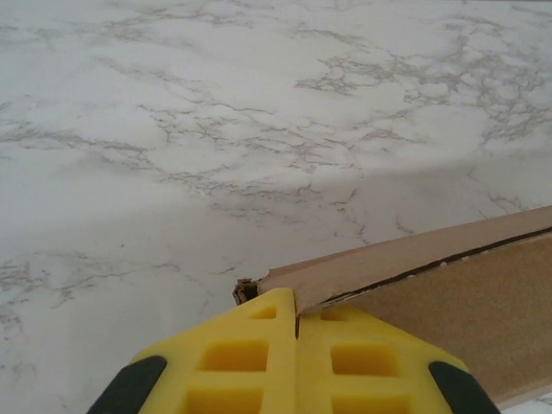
[INFO] depth reading for the cardboard at pixel (522,294): 13.0 cm
[INFO] the cardboard at pixel (522,294) lateral displacement: 7.2 cm to the right
